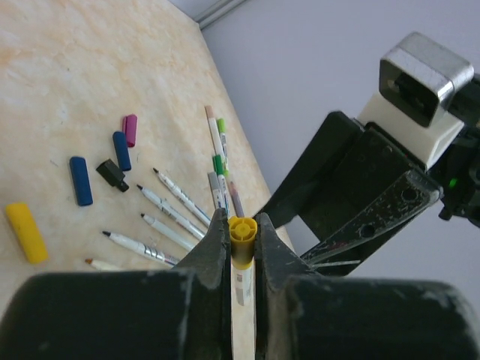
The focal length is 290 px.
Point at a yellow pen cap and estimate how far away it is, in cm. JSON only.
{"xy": [19, 214], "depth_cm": 18.8}
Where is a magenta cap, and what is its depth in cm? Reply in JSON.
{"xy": [129, 127], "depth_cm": 32.5}
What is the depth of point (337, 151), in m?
0.200
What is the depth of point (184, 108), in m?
0.486
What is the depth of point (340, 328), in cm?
3.1
